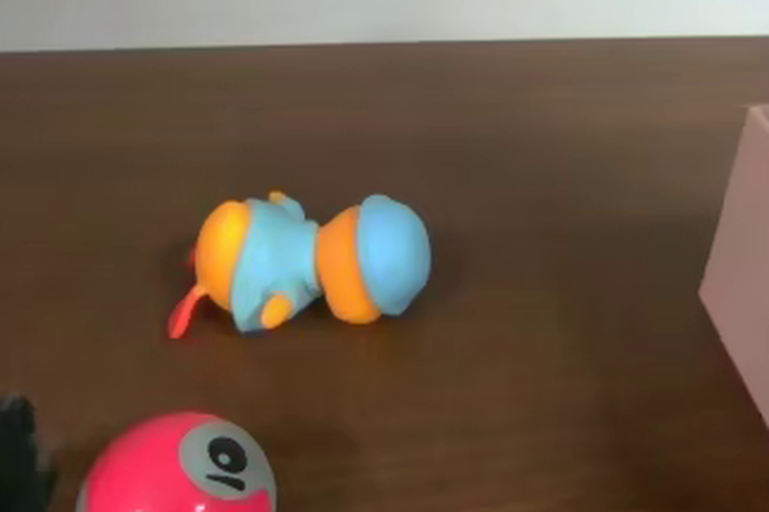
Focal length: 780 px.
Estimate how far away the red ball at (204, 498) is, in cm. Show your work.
Actual span ≈ 5.6 cm
Edge pixels: (77, 498), (274, 498)
Span in the image = 274 - 77 = 197 px
Depth = focal length · actual span / span in the image = 780 · 5.6 / 197 = 22.2 cm
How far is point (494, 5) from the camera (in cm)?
62.5
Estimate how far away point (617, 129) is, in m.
0.51
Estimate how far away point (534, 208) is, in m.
0.43
